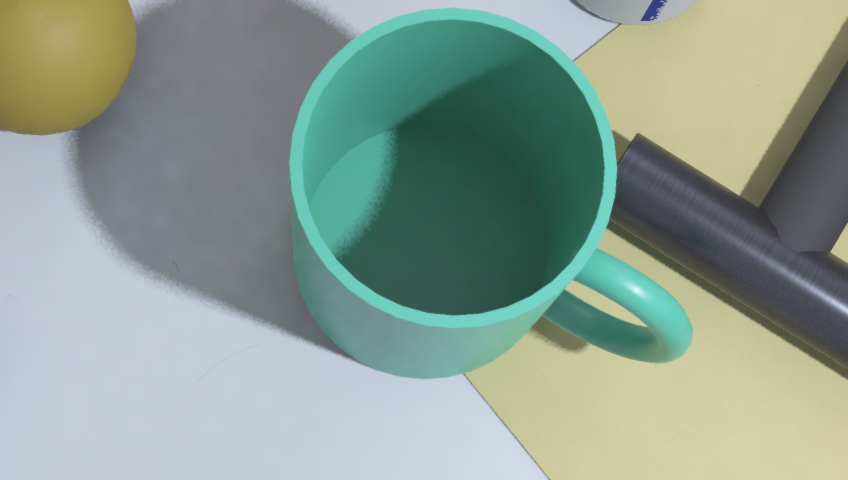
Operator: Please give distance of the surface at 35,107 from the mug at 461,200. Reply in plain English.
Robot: My estimate is 129 mm.
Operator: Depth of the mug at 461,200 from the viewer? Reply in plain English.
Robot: The camera is 556 mm from the mug at 461,200.
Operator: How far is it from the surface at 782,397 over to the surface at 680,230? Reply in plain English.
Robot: Somewhere around 62 mm.
